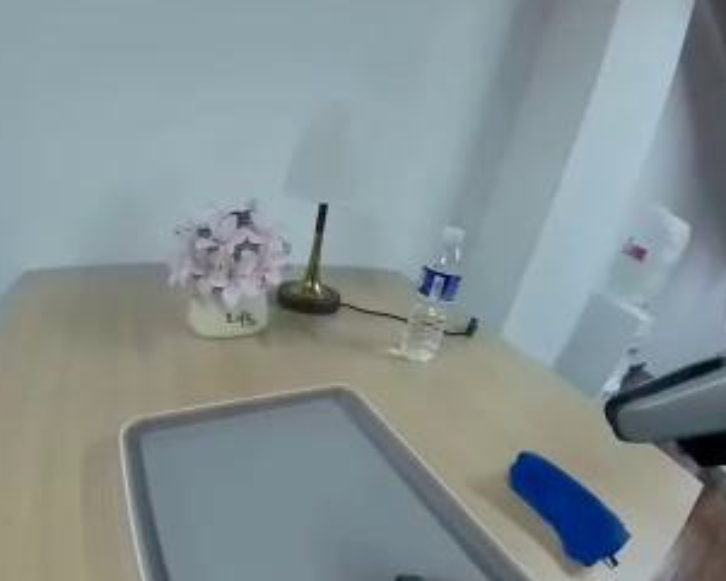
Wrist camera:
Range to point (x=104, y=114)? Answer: 69.4 cm.
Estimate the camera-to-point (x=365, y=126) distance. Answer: 99.8 cm.
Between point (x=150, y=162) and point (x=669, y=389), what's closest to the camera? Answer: Point (x=669, y=389).
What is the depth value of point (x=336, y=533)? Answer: 24.9 cm.
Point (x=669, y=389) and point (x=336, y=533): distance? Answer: 27.1 cm.
